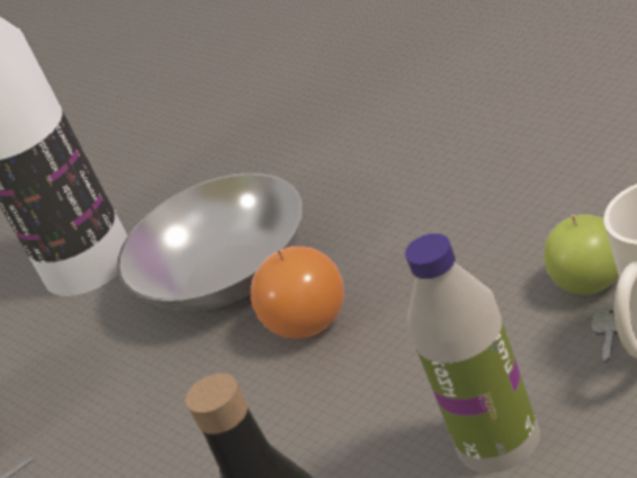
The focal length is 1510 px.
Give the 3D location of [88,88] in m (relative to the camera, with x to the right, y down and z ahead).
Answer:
(-0.256, -0.167, 1.701)

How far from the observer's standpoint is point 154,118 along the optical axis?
5.240 ft

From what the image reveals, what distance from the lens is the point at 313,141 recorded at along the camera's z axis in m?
1.46

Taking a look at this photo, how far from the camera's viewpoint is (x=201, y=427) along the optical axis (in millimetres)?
836

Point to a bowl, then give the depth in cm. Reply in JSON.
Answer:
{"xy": [210, 242], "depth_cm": 136.7}

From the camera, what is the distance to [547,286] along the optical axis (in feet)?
3.86

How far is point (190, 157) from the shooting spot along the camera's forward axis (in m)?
1.51

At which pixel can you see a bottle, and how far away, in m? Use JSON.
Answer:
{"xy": [19, 138], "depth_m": 1.288}

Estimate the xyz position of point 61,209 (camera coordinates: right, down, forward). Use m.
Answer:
(-0.224, -0.026, 1.333)

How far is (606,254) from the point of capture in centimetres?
111.6

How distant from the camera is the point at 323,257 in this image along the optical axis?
47.42 inches

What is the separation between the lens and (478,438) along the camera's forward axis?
3.346ft
